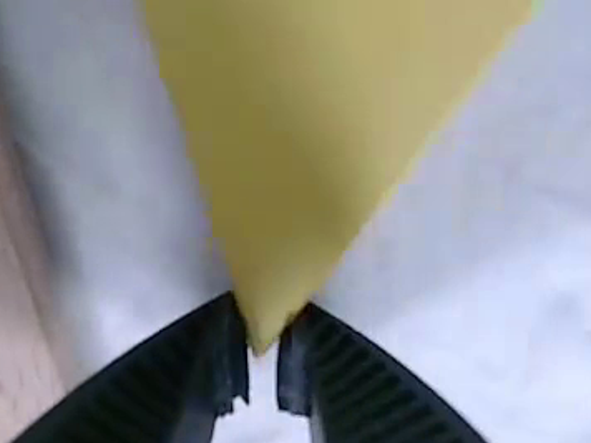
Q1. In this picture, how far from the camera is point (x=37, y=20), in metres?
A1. 0.099 metres

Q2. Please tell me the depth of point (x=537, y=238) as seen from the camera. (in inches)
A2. 4.5 inches

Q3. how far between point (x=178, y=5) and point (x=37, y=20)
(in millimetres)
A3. 19 millimetres

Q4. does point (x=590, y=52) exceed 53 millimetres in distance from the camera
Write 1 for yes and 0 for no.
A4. 1

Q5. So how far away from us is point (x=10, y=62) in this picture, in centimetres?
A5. 10.2 centimetres

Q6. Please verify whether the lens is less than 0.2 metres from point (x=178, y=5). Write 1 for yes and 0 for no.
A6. 1

